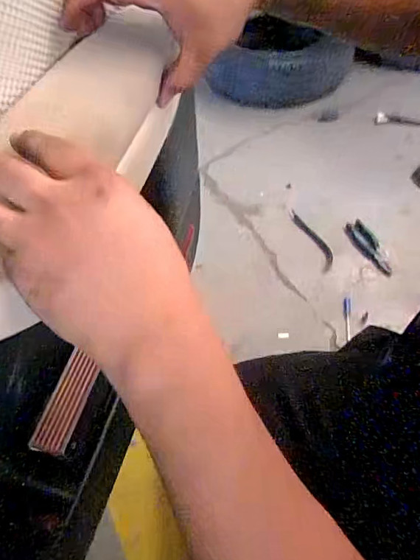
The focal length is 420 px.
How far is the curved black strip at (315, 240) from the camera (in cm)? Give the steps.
Edge pixels: (292, 209), (329, 269)
Actual size ≈ 21.9 cm
Size in pixels = √((329 - 292)² + (269 - 209)²) = 70 px
Depth = focal length · actual size / size in pixels = 420 · 21.9 / 70 = 131.4 cm
